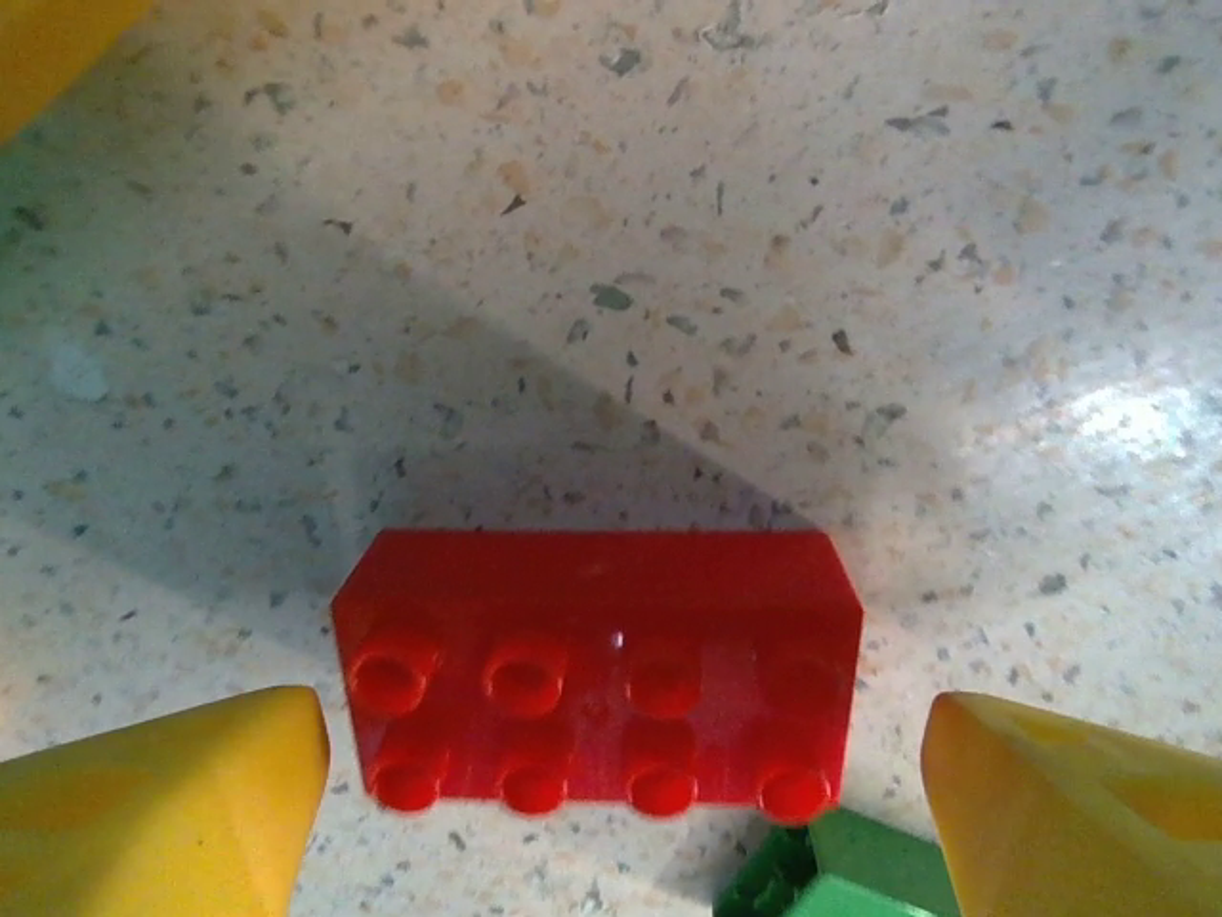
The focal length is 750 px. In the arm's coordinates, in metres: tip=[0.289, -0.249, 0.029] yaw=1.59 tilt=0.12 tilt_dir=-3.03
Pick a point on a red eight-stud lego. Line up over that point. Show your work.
Red eight-stud lego: at (598, 669)
Going straight down, the gripper lands at: (621, 730)
Gap right in the picture ≈ -0.003 m
Gap up in the picture ≈ 0.009 m
Picture right, in the arm's axes = (cos(yaw), sin(yaw)) = (cos(1.59), sin(1.59)) = (-0.019, 1.000)
Picture up, in the arm's axes = (-sin(yaw), cos(yaw)) = (-1.000, -0.019)
Move = gap right * picture right + gap up * picture up = -0.003 * (-0.019, 1.000) + 0.009 * (-1.000, -0.019) = (-0.009, -0.003) m
Target = tip + move = (0.289, -0.249) + (-0.009, -0.003) = (0.280, -0.252) m
Length of the move = sqrt((-0.009)^2 + (-0.003)^2) = 0.009 m
Lined up already (within 0.02 m)? 0.009 < 0.02, so yes
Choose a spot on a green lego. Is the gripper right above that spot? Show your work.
Green lego: at (841, 879)
Going straight down, the gripper lands at: (621, 730)
Gap right in the picture ≈ 0.031 m
Gap up in the picture ≈ -0.032 m
Picture right, in the arm's axes = (cos(yaw), sin(yaw)) = (cos(1.59), sin(1.59)) = (-0.019, 1.000)
Picture up, in the arm's axes = (-sin(yaw), cos(yaw)) = (-1.000, -0.019)
Move = gap right * picture right + gap up * picture up = 0.031 * (-0.019, 1.000) + (-0.032) * (-1.000, -0.019) = (0.031, 0.032) m
Target = tip + move = (0.289, -0.249) + (0.031, 0.032) = (0.320, -0.217) m
Length of the move = sqrt(0.031^2 + 0.032^2) = 0.045 m
Lined up (within 0.02 m)? 0.045 >= 0.02, so no
